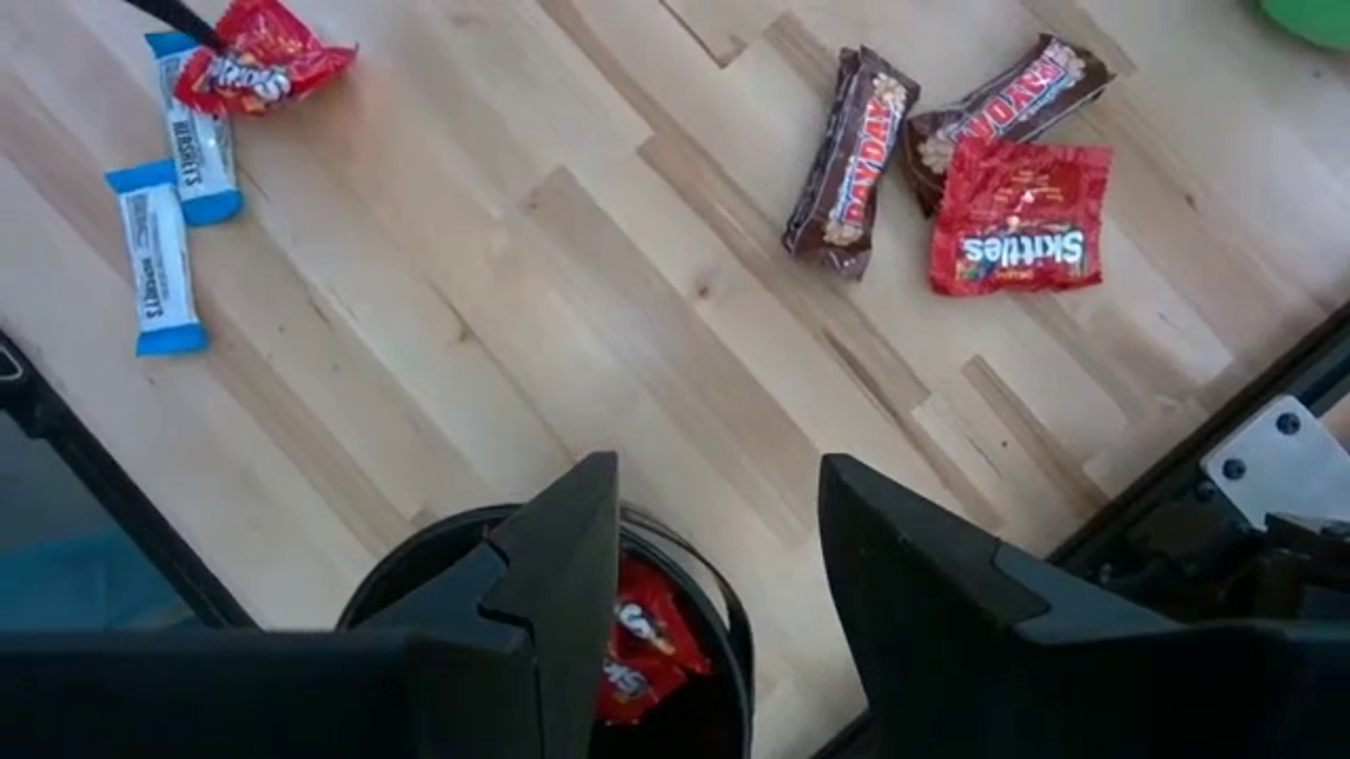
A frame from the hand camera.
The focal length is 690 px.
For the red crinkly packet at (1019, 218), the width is 7.6 cm.
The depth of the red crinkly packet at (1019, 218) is 31.2 cm.
